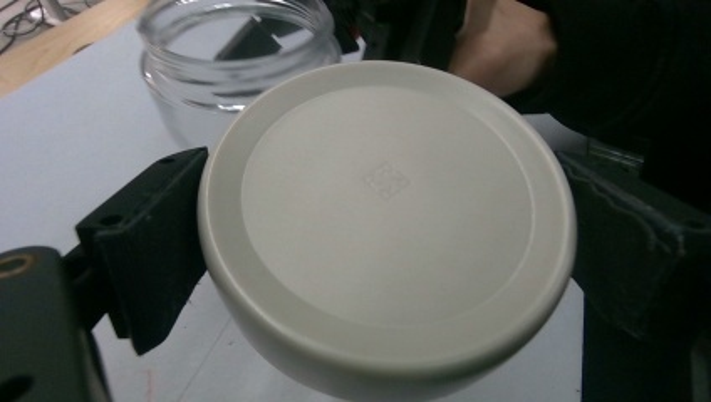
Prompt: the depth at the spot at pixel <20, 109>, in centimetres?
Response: 32.2 centimetres

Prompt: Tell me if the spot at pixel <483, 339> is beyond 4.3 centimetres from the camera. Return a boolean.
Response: true

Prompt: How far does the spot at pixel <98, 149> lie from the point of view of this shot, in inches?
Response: 11.7 inches

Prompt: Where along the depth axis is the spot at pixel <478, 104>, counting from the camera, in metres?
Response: 0.089 metres

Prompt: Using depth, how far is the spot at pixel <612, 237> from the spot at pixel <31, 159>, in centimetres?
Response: 38.0 centimetres

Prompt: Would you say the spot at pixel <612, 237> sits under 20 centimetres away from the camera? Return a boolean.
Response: true

